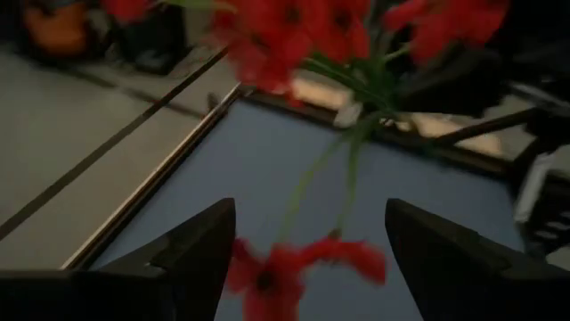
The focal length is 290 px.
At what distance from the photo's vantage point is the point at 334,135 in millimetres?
760

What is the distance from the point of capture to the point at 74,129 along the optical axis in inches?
74.37

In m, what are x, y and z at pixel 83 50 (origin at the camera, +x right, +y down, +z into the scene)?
(-1.720, -0.952, 2.411)

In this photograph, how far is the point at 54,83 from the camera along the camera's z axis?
2209mm

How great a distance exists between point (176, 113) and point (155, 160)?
1.566 feet

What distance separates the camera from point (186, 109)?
215.2cm

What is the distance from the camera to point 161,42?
229.3 centimetres

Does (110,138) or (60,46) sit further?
(60,46)

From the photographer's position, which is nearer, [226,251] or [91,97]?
[226,251]

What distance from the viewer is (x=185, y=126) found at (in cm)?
201.7

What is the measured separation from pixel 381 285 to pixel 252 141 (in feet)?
1.393

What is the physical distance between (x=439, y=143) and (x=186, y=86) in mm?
2127

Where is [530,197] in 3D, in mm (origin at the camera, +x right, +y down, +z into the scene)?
(532, 75, 623)

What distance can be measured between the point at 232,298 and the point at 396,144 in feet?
1.757

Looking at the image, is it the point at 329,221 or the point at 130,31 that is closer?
the point at 329,221

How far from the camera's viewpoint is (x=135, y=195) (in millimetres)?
560

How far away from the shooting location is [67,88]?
218.1 centimetres

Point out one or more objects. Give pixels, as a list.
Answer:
- red blossoms (294,37)
